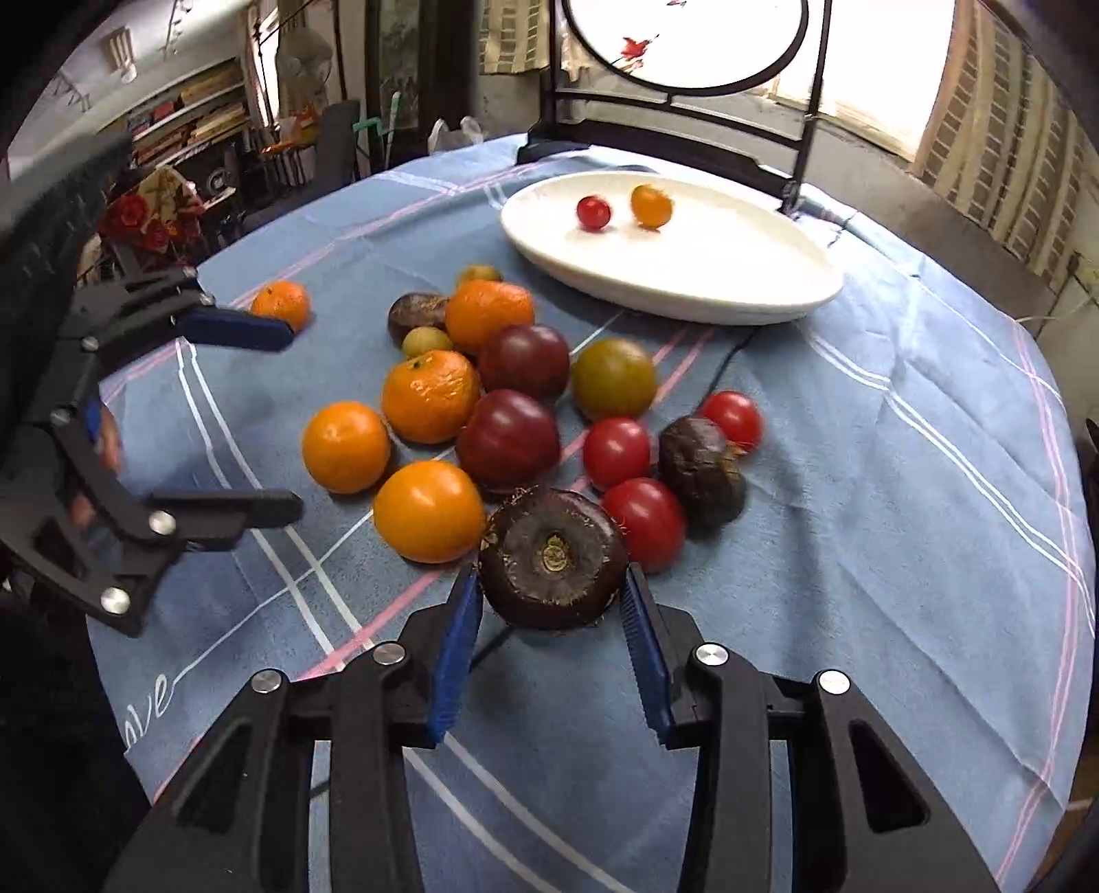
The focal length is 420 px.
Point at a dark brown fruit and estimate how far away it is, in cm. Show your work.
Position in the image: (551, 562)
Endpoints: (480, 549), (624, 571)
Apparent span = √((624 − 480)² + (571 − 549)²) = 146 px
True span ≈ 4.0 cm
Depth = focal length × true span / apparent span = 420 × 4.0 / 146 = 11.5 cm
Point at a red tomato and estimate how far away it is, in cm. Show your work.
Position in the image: (643, 507)
Endpoints: (628, 480), (671, 563)
Apparent span = √((671 − 628)² + (563 − 480)²) = 93 px
True span ≈ 3.2 cm
Depth = focal length × true span / apparent span = 420 × 3.2 / 93 = 14.5 cm
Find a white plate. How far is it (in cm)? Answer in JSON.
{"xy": [727, 262], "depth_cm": 27.8}
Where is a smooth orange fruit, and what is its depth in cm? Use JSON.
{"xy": [429, 510], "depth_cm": 13.0}
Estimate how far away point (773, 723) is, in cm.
6.0
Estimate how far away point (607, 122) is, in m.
0.415
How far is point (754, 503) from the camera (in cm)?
16.3
